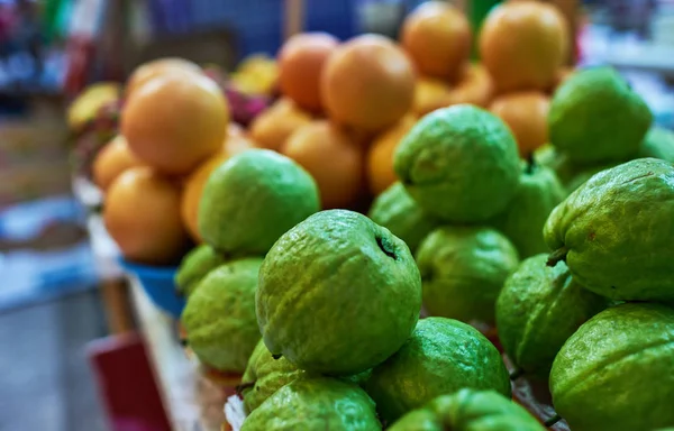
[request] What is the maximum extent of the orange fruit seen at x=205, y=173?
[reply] 0.077 metres
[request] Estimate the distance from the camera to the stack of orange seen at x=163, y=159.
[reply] 0.642 metres
